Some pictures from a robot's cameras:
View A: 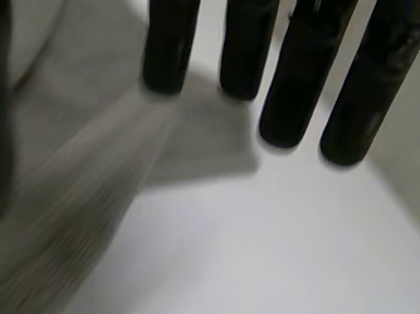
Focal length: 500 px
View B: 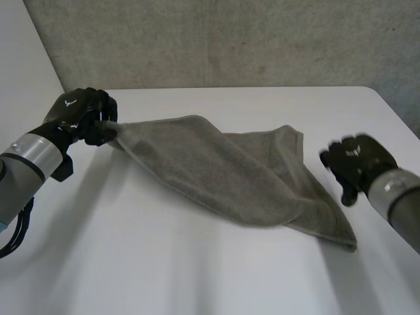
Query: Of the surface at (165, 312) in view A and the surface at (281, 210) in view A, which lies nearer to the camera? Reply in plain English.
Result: The surface at (165, 312) in view A is closest.
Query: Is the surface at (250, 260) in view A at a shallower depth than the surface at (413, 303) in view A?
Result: yep
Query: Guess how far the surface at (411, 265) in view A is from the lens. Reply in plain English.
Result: 59.5 cm from the camera.
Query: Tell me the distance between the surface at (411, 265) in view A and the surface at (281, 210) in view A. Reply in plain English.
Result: Straight line: 24.8 cm.
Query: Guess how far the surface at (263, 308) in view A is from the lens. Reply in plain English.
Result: Looks like 33.5 cm.
